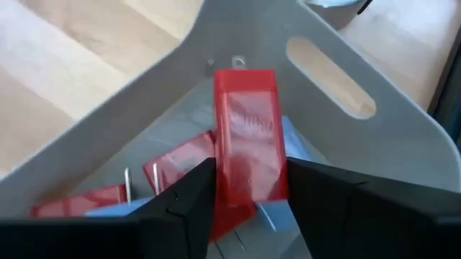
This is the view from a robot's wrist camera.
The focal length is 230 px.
TCP aim correction toward the red packet	Left 0.004 m / up 0.014 m.
